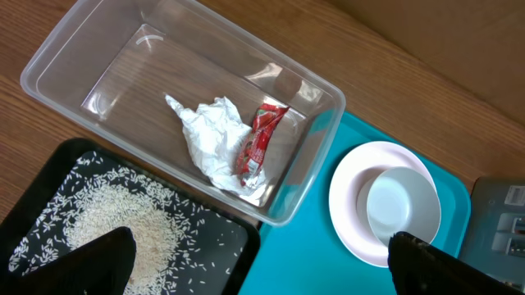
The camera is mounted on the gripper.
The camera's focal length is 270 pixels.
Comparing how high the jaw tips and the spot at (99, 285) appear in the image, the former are higher.
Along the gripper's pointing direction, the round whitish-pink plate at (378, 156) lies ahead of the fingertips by 302 mm.
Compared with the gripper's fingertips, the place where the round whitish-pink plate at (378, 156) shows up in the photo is higher.
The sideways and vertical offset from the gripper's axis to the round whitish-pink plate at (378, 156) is 181 mm to the right and 124 mm down.
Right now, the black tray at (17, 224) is 370 mm from the gripper tips.
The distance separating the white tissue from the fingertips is 264 mm.
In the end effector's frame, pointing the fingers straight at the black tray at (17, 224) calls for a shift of 293 mm to the left and 148 mm down.
